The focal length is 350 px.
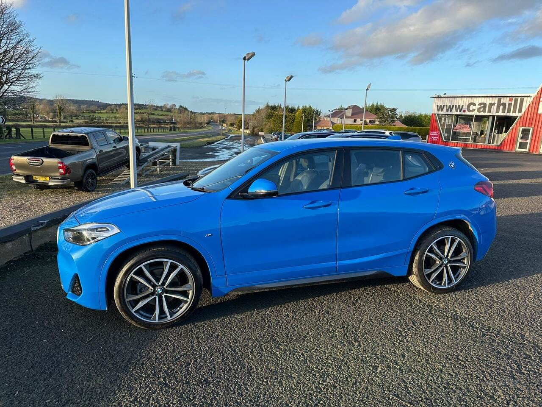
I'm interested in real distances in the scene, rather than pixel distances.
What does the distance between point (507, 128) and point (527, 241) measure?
34.8 metres

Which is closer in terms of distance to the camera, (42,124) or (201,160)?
(201,160)

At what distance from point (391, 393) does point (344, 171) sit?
211cm

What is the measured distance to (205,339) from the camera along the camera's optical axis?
3143 mm

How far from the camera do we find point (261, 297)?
3.93 m

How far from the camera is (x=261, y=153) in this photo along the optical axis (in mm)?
4066

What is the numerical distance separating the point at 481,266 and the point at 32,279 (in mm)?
5741

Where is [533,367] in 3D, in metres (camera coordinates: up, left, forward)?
(-1.28, -2.06, 2.78)

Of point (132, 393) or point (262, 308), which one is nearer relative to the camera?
point (132, 393)

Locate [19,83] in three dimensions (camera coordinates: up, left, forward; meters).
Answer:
(11.30, 23.78, 33.53)

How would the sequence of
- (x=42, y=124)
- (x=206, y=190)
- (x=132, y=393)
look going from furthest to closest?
(x=42, y=124), (x=206, y=190), (x=132, y=393)

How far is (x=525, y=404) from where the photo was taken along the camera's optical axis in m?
2.39

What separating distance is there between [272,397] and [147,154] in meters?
12.9

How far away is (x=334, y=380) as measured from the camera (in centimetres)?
262

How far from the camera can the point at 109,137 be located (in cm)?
1188

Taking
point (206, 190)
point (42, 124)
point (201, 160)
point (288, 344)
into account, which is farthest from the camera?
point (42, 124)

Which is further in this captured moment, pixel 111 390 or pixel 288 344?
pixel 288 344

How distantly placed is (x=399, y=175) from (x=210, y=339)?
2606 mm

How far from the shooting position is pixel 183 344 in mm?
3078

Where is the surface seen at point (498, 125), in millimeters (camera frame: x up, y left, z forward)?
(7607, -22240, 34750)

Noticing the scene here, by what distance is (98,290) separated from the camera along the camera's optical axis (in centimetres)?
316

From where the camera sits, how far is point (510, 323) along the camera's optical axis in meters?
3.42

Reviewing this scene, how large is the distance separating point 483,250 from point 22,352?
4.75m
